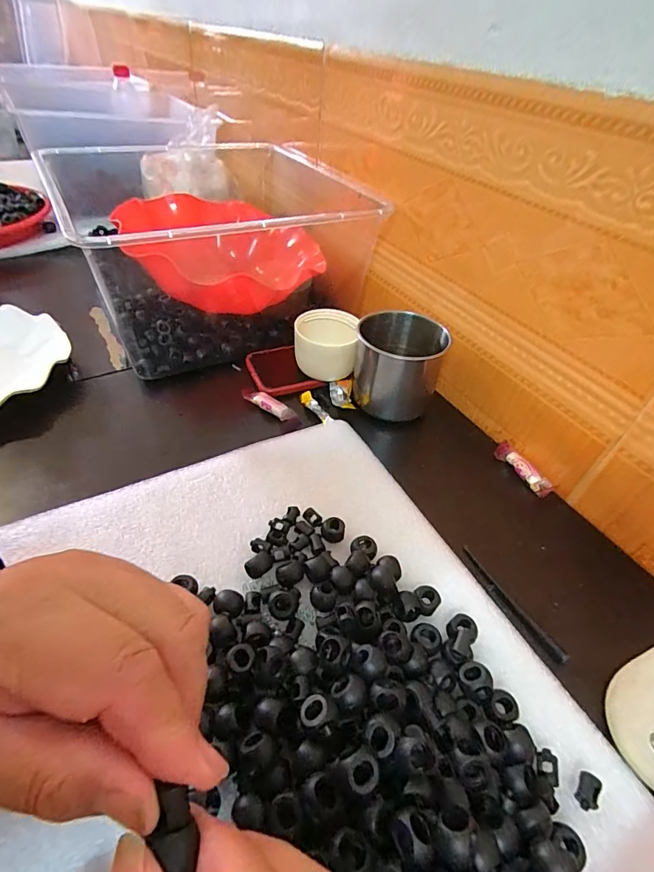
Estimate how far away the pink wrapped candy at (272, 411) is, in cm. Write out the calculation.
Opposite edges: (245, 391), (299, 427)
True size ≈ 6.2 cm
Size in pixels = √((299 - 245)² + (427 - 391)²) = 65 px
Focal length ≈ 430 px
Distance = focal length × true size / size in pixels = 430 × 6.2 / 65 = 41.0 cm
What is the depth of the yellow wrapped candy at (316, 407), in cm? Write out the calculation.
Opposite edges: (302, 393), (326, 423)
True size ≈ 3.8 cm
Size in pixels = √((326 - 302)² + (423 - 393)²) = 38 px
Distance = focal length × true size / size in pixels = 430 × 3.8 / 38 = 43.0 cm
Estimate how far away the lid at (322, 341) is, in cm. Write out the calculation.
Opposite edges: (327, 308), (327, 382)
True size ≈ 7.6 cm
Size in pixels = 382 - 308 = 74 px
Distance = focal length × true size / size in pixels = 430 × 7.6 / 74 = 44.2 cm
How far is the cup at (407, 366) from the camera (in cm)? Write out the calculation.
Opposite edges: (401, 310), (401, 423)
True size ≈ 10.8 cm
Size in pixels = 423 - 310 = 113 px
Distance = focal length × true size / size in pixels = 430 × 10.8 / 113 = 41.1 cm
